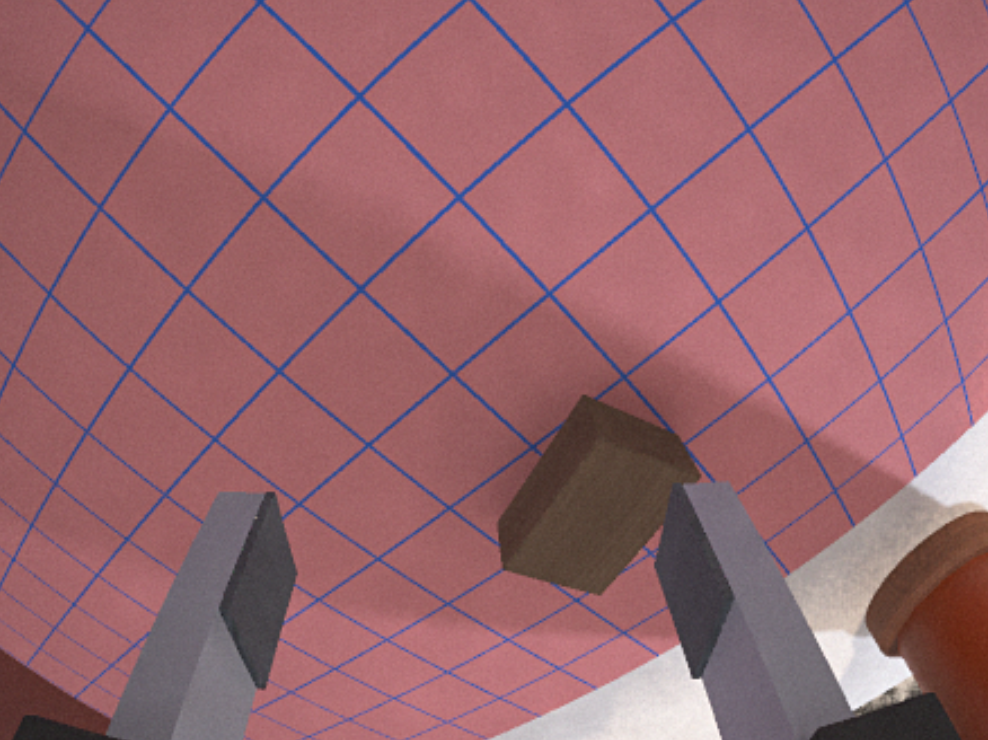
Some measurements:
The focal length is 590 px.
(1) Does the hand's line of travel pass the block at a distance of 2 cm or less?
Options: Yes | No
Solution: No
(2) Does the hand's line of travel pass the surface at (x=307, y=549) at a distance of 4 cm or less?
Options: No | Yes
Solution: No
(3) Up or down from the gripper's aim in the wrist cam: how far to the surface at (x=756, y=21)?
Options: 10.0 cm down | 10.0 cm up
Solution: 10.0 cm up
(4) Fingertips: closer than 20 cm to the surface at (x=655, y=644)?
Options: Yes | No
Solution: Yes
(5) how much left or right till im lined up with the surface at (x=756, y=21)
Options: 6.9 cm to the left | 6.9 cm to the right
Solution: 6.9 cm to the right
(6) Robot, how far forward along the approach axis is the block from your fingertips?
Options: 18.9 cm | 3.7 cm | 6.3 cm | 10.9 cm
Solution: 3.7 cm
